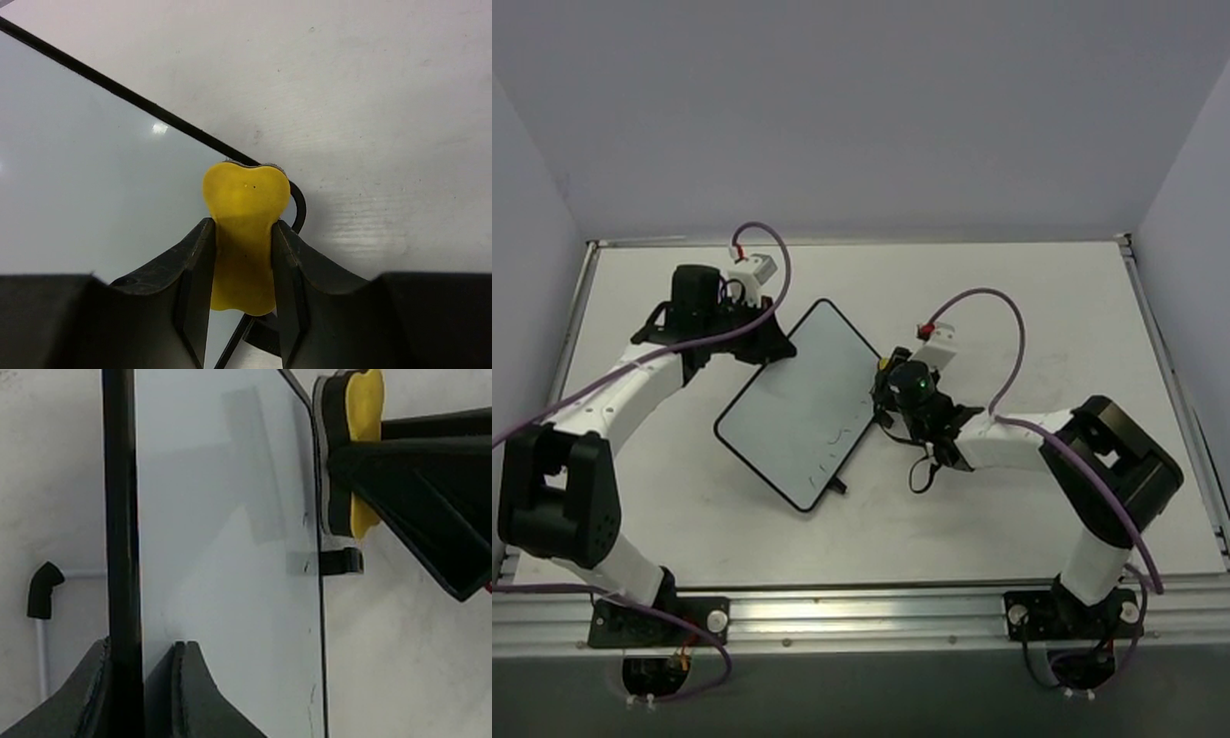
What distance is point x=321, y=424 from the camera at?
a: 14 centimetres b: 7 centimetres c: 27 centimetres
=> c
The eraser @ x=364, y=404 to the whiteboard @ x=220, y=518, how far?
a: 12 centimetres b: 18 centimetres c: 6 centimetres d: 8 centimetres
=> a
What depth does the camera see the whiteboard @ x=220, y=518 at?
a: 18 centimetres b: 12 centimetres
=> a
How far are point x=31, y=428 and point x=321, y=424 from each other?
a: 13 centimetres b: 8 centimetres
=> a
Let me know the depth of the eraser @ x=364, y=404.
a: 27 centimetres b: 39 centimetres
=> a
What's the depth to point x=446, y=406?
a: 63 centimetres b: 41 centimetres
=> b
